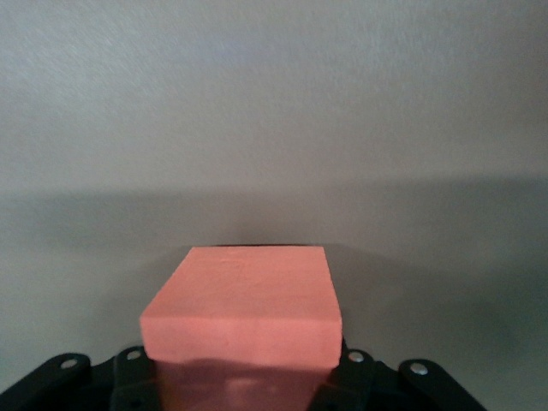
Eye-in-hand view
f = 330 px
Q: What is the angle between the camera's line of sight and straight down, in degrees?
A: About 13°.
